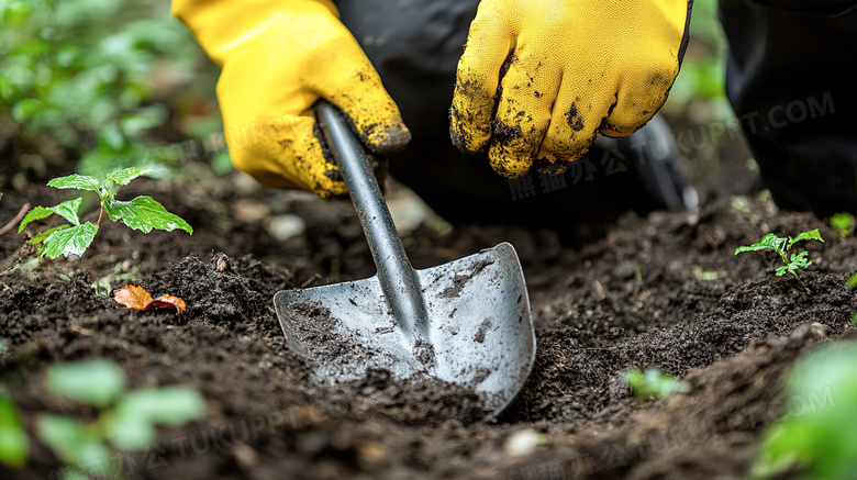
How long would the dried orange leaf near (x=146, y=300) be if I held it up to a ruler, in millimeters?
It's 38 mm long.
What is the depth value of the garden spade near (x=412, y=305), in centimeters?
42.5 cm, roughly.
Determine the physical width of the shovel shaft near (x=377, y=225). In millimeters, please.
Close to 18 mm.
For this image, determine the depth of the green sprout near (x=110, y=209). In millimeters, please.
410 mm from the camera.
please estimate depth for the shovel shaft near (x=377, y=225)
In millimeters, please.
About 445 mm.
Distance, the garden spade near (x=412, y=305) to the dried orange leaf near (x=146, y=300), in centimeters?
I'd say 14.2 cm.
